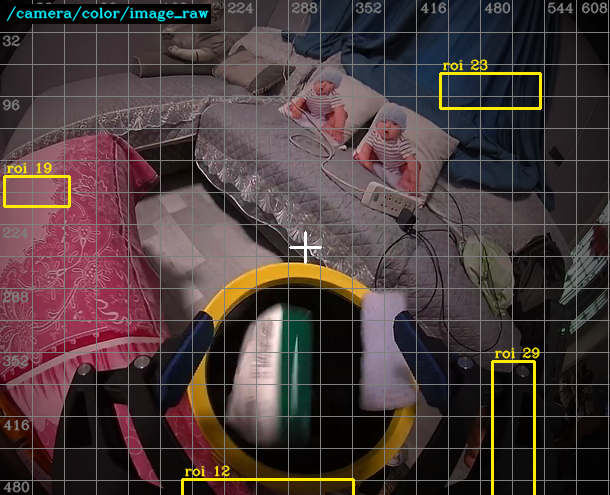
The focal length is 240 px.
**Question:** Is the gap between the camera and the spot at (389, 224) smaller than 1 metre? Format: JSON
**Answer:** {"answer": true}

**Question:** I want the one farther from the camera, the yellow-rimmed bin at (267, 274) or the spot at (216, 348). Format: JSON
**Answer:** {"answer": "yellow-rimmed bin at (267, 274)"}

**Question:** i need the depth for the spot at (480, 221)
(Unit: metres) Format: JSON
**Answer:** {"answer_m": 0.91}

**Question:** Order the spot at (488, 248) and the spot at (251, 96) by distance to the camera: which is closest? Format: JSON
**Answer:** {"answer": "spot at (488, 248)"}

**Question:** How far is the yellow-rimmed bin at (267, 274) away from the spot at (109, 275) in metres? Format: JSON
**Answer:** {"answer_m": 0.18}

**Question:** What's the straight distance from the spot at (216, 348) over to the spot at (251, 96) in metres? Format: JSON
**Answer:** {"answer_m": 1.26}

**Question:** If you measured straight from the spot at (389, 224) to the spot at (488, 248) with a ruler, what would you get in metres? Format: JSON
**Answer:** {"answer_m": 0.48}

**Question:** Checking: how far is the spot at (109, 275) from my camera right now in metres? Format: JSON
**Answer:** {"answer_m": 0.17}

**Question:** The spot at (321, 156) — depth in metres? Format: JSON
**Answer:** {"answer_m": 0.81}

